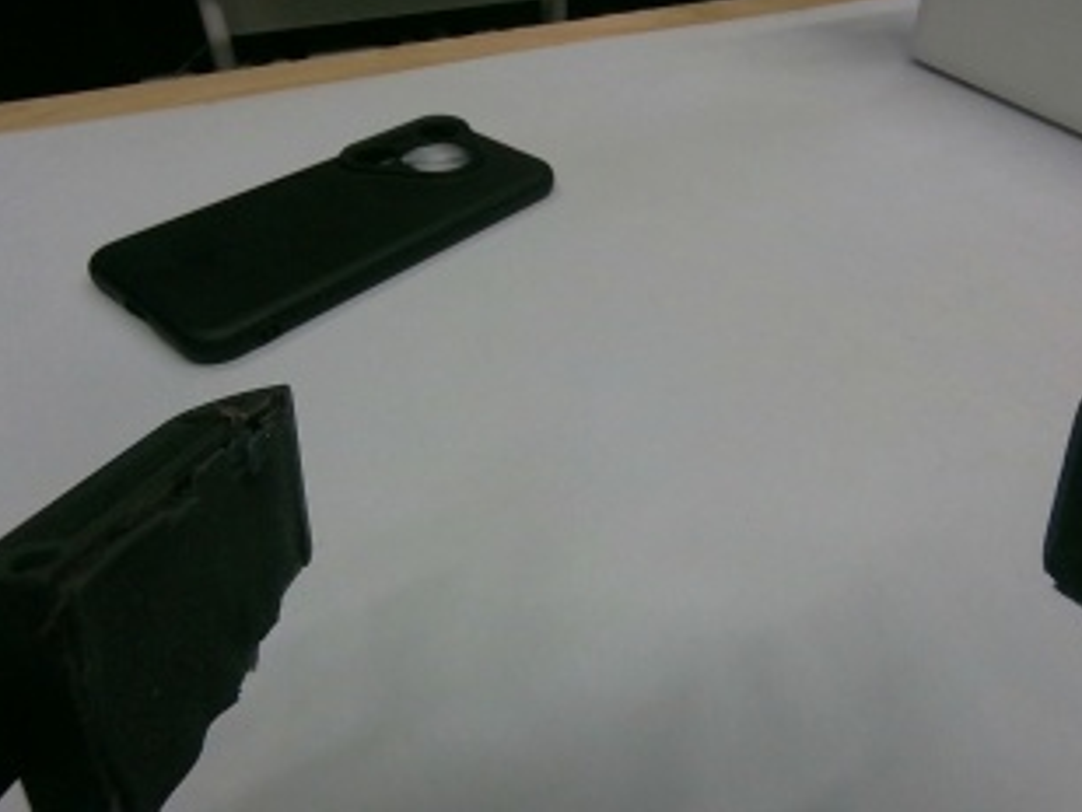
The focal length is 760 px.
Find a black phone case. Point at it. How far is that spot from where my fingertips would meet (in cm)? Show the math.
Where the fingertips would meet: pixel (670, 443), depth ≈ 11.4 cm
Black phone case: pixel (243, 267), depth ≈ 25.6 cm
Ahead = object depth - fingertip depth = 25.6 - 11.4 = 14.2 cm
Right of the fingertips ≈ -13.2 cm
Down from the fingertips ≈ -5.0 cm
Straight-line distance = sqrt(ahead^2 + right^2 + down^2) = sqrt(14.2^2 + (-13.2)^2 + (-5.0)^2) = 20.0 cm
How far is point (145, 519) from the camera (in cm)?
6.3
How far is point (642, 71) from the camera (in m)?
0.435
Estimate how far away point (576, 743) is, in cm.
15.4
